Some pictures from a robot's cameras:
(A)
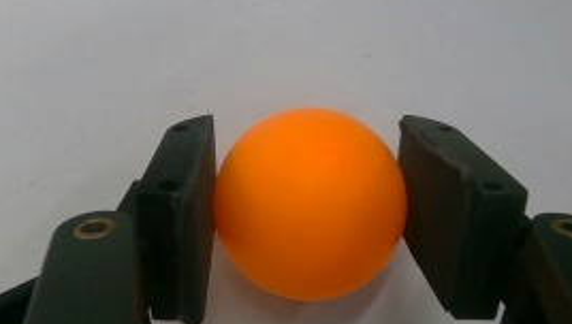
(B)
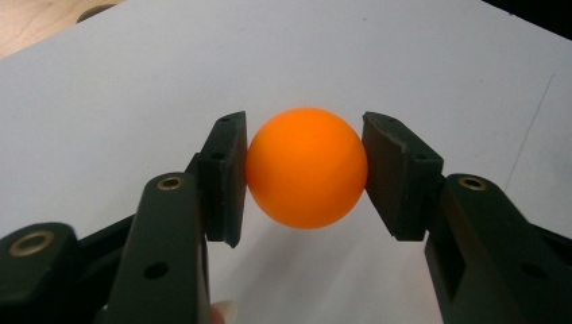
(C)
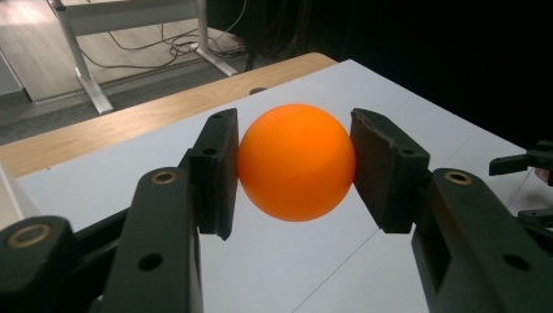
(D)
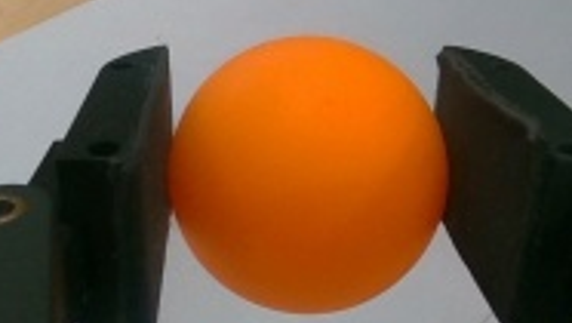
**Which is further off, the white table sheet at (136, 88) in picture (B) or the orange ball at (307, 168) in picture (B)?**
The white table sheet is more distant.

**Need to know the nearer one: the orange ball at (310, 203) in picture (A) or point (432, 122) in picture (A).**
Closer: the orange ball at (310, 203) in picture (A)

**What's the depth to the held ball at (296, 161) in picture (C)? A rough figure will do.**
The held ball at (296, 161) in picture (C) sits about 9 cm away.

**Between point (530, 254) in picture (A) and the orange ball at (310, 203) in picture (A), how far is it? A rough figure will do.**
It comes to 4 cm.

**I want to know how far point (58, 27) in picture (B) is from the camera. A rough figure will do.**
Close to 24 cm.

